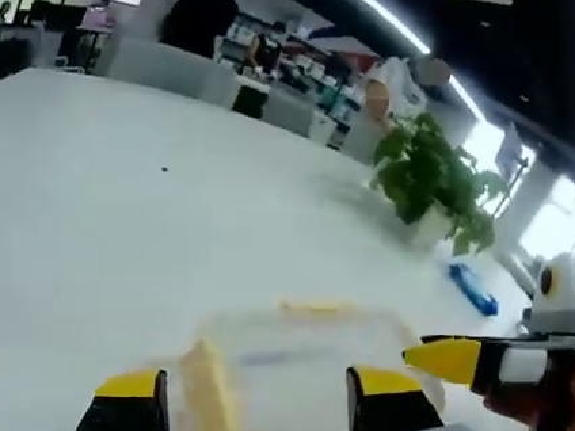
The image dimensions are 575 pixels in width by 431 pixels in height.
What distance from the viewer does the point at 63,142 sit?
0.319m

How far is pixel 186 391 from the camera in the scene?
0.513ft

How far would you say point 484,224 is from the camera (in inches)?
22.16

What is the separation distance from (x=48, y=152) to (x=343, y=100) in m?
4.435

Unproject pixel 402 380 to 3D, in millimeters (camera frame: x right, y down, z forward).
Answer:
(42, 56, 83)

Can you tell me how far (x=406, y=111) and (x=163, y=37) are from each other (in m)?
1.788

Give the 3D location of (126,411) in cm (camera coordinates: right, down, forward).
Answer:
(-4.7, 5.9, 6.2)

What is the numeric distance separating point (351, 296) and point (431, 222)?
35.2 cm

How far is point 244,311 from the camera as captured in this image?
0.248m

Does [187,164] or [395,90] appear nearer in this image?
[187,164]

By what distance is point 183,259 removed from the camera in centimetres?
26.3

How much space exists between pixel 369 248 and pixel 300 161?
1.188 ft

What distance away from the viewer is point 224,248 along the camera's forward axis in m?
0.309

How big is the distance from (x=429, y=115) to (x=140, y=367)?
81.1cm

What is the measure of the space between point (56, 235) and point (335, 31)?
5976 mm

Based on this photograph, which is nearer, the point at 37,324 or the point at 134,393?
the point at 134,393

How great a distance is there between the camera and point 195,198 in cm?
36.7

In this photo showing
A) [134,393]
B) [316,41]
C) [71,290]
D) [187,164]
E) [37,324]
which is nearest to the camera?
[134,393]

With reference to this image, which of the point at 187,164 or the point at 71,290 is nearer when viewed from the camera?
the point at 71,290

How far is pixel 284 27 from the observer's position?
369.3cm

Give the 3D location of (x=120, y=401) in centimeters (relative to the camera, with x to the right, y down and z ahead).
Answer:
(-5.3, 5.9, 6.6)

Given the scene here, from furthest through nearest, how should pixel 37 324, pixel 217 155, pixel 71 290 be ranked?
pixel 217 155 → pixel 71 290 → pixel 37 324

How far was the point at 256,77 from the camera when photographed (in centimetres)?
371.4
